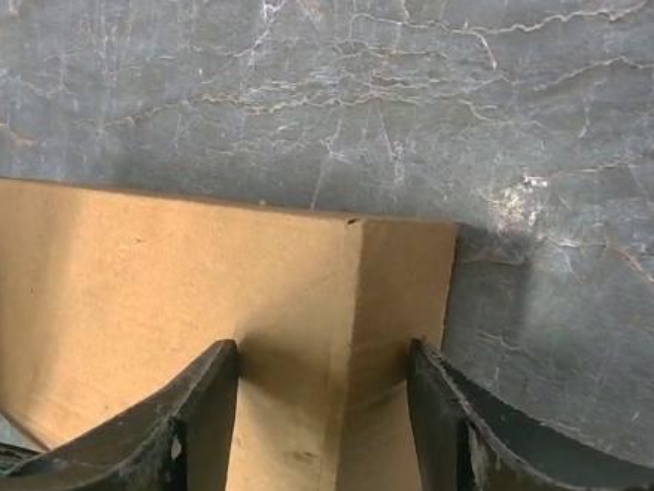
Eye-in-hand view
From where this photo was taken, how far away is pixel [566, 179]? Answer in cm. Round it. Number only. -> 15
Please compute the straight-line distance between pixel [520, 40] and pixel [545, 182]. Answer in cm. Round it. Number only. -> 4
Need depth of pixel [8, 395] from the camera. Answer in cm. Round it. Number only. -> 23
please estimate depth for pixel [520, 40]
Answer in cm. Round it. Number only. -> 16
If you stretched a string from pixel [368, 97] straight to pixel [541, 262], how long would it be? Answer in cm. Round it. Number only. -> 8
